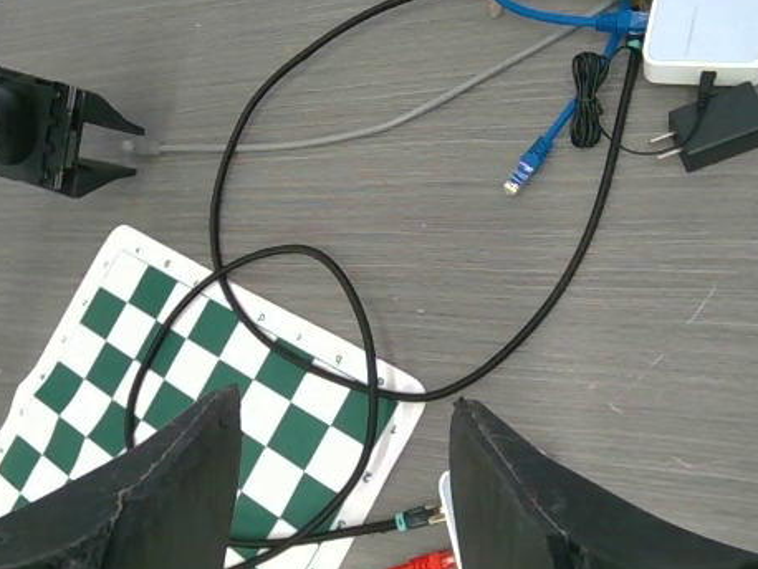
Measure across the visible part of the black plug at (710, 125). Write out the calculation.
Actual size ≈ 4.2 cm
Opposite edges: (700, 95), (723, 159)
Size in pixels = √((723 - 700)² + (159 - 95)²) = 68 px
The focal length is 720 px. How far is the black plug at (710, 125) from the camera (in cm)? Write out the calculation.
Distance = focal length · actual size / size in pixels = 720 · 4.2 / 68 = 44.5 cm
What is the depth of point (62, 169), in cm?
54.3
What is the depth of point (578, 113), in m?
0.474
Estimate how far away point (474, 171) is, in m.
0.516
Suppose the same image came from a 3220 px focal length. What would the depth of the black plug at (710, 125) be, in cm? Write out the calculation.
Distance = focal length · actual size / size in pixels = 3220 · 4.2 / 68 = 198.9 cm
